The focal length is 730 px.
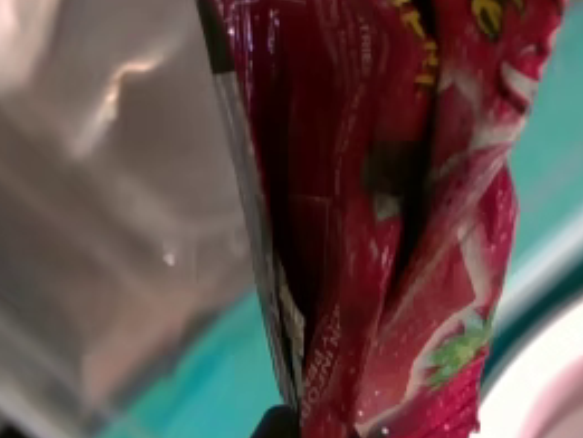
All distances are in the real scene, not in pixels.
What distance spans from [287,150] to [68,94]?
0.149 metres

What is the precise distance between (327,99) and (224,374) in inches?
7.11

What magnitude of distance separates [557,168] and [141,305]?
14.7 cm

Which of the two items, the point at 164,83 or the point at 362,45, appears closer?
the point at 362,45

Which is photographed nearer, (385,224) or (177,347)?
(385,224)

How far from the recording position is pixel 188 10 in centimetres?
21.2

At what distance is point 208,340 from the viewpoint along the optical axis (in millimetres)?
246

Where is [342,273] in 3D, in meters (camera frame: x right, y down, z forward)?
(0.006, 0.006, 0.083)

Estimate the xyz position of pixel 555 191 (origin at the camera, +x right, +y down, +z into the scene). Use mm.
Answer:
(90, -10, 246)

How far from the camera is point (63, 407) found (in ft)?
0.810

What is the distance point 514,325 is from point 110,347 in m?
0.140

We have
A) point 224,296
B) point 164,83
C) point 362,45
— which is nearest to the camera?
point 362,45

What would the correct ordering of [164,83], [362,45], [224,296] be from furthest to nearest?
[224,296] → [164,83] → [362,45]

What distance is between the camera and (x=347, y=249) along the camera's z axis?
82mm

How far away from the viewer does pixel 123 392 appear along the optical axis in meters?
0.248

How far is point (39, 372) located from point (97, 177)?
69 millimetres

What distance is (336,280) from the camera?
0.084 meters

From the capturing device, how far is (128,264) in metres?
0.237

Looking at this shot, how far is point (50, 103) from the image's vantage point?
0.218 metres

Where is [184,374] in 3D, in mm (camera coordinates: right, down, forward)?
(-36, 52, 248)

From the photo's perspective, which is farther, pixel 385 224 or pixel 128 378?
pixel 128 378

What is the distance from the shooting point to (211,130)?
0.225 meters

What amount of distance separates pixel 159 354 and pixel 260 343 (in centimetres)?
3.4
